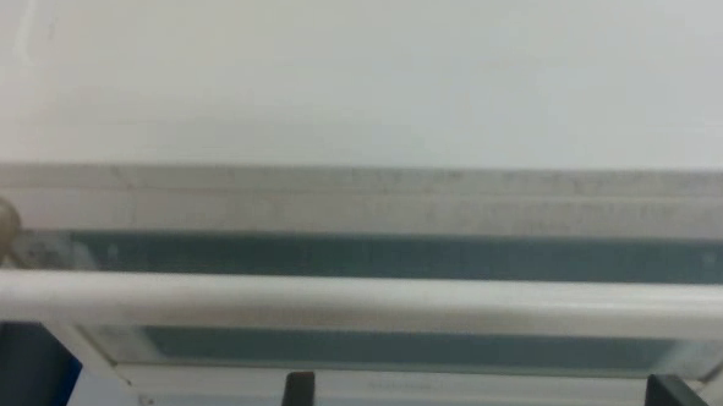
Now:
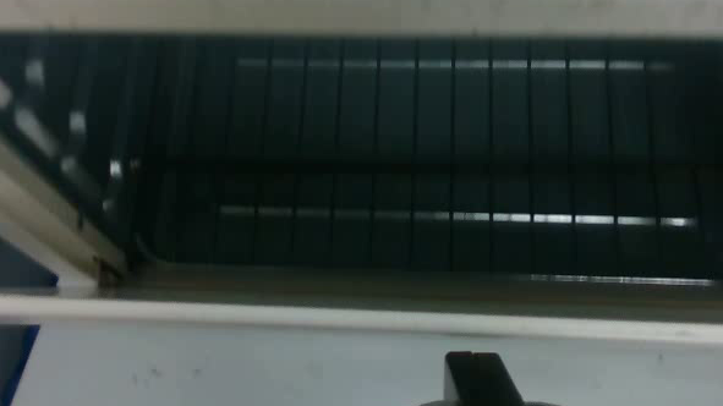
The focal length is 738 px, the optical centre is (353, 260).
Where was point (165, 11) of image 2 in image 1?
[208, 180]
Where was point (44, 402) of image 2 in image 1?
out of view
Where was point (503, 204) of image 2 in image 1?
hidden
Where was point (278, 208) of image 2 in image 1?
hidden
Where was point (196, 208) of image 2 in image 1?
hidden
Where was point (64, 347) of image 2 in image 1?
out of view
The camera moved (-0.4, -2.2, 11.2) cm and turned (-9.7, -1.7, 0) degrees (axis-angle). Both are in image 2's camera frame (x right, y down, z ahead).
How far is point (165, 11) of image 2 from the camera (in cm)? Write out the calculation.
Match in image 1: (208, 180)
Lens distortion: small
With the camera's turn undone = (208, 180) rotated by (9.7, 1.7, 0) degrees = (226, 51)
Disparity in x = 226 − 165 = 61 px
Pixels from centre = 226 − 353 = -127 px
Depth = (focal length × move right − pixels from centre × move ahead) ÷ disparity = (738 × (-0.4) − (-127) × 11.2) ÷ 61 = (-295.2 − (-1422.4)) ÷ 61 = 1127.2 ÷ 61 = 18.5 cm
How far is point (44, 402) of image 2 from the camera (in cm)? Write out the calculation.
Match in image 1: out of view, so can't triangulate
Depth by eye ≈ 45.6 cm
